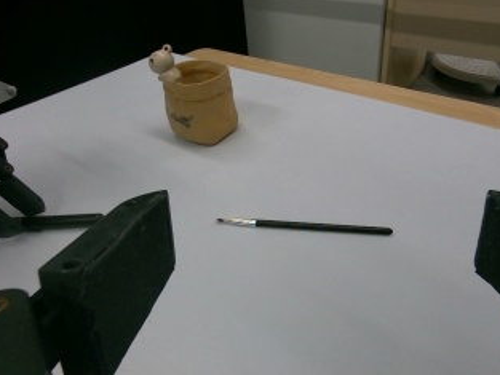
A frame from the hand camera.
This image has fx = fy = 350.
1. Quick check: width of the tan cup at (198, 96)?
Around 7.3 centimeters across.
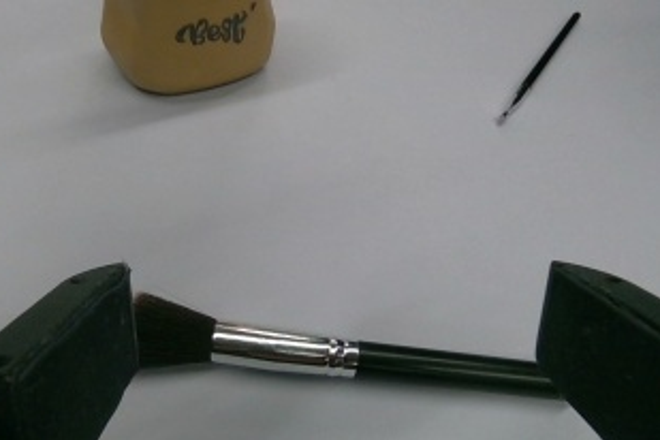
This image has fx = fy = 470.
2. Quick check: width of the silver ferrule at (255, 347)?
Around 1.1 centimeters across.
